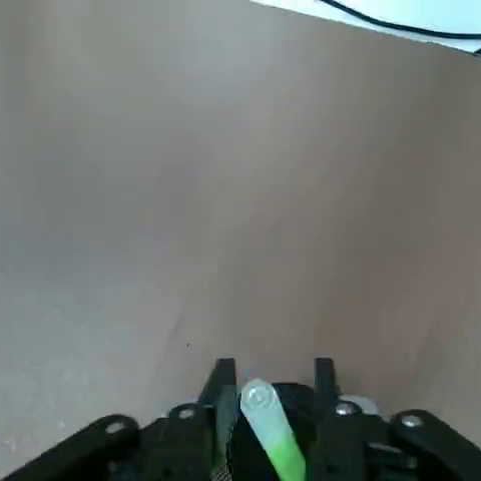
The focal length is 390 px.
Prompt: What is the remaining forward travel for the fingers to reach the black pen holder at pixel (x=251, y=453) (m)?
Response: 0.078 m

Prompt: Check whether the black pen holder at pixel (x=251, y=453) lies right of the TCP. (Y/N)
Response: N

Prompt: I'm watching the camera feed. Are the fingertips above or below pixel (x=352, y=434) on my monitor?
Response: above

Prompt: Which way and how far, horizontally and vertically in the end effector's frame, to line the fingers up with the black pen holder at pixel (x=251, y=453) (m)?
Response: left 0.022 m, down 0.089 m

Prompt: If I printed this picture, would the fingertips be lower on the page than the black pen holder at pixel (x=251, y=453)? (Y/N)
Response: N

